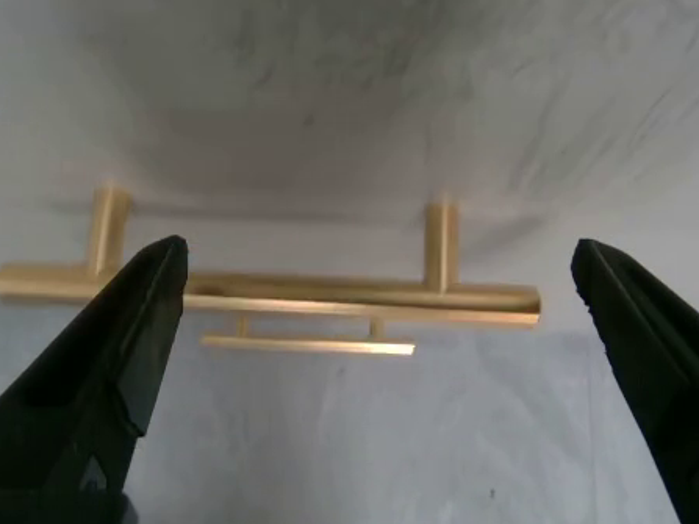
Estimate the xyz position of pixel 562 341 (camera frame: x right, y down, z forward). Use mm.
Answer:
(236, 89, 569)

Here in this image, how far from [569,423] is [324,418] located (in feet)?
0.87

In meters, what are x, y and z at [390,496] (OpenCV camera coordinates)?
(0.042, 0.244, 0.528)

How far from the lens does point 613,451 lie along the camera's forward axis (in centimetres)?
54.9

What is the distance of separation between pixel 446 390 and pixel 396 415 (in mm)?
61

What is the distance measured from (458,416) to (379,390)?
90 millimetres

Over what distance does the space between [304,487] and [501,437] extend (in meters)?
0.21

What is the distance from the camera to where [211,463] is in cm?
52.4

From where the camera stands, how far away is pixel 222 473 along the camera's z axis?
1.716 ft

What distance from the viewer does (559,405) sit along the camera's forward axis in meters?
0.55

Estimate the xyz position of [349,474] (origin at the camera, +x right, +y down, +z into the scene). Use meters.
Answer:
(-0.001, 0.222, 0.529)

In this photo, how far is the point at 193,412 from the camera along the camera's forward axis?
53.4 cm

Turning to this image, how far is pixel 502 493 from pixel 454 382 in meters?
0.12

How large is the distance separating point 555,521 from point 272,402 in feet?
1.07

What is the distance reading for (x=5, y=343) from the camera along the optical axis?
0.54 meters

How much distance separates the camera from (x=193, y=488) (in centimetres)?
51.8

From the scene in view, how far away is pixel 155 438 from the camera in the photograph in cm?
52.3

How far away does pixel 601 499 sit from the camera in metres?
0.54
